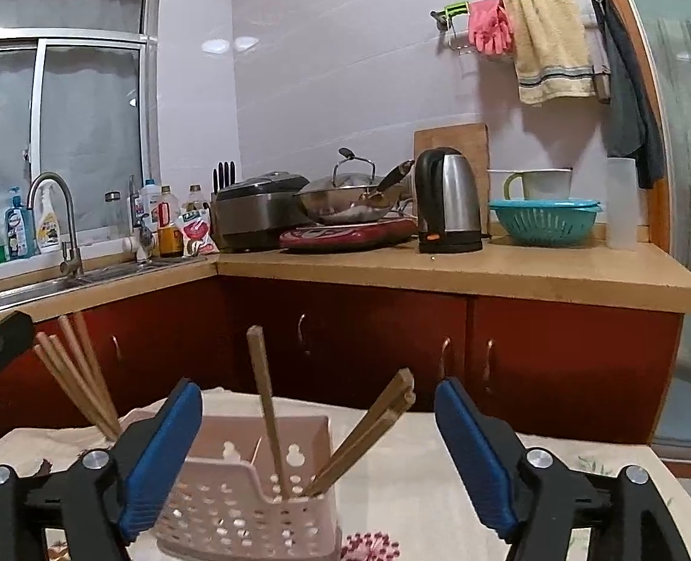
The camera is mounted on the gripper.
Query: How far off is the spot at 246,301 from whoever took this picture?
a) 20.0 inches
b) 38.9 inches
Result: b)
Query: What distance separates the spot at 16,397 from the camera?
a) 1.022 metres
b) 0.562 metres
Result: b)
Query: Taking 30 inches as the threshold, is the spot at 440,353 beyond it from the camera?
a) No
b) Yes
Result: a)
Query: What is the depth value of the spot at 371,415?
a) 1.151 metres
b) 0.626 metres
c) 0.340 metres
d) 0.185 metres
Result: d)
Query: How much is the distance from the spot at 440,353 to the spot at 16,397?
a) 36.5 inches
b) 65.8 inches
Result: a)
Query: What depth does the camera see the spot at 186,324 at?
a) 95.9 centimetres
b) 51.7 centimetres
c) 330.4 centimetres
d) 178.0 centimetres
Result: a)
